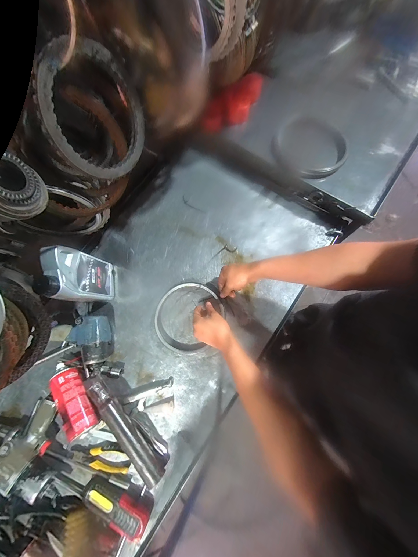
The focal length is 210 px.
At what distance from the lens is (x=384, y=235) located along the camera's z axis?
1356 mm

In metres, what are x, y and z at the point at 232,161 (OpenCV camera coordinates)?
(0.074, -0.371, 0.658)

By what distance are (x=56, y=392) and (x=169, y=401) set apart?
277 mm

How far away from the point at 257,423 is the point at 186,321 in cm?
31.5

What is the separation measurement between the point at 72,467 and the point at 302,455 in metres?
0.572

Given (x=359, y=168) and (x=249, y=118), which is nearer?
(x=359, y=168)

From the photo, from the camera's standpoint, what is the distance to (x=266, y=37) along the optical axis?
1.532ft

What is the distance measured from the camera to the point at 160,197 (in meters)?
0.689

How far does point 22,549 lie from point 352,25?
1.731 m

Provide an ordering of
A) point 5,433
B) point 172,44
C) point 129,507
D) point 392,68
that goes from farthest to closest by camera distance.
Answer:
point 392,68 > point 5,433 > point 129,507 > point 172,44

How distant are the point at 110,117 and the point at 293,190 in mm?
508

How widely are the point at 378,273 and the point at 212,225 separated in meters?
0.447

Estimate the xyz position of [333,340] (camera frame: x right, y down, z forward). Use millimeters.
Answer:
(202, 101, 337)

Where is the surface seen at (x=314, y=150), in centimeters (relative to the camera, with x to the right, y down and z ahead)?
(32.1, -39.0, 63.2)

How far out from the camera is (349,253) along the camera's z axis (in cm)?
37.6

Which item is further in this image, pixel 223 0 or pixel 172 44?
pixel 172 44

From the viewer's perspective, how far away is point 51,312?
60.9 cm

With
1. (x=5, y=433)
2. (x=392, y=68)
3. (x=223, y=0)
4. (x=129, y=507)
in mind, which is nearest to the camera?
(x=223, y=0)

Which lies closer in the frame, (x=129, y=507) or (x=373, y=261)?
(x=373, y=261)

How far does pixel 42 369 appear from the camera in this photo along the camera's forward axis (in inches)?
23.50

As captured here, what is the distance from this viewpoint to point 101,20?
30.0 centimetres

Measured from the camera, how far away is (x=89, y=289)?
0.523 metres

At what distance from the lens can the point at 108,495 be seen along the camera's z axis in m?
0.487
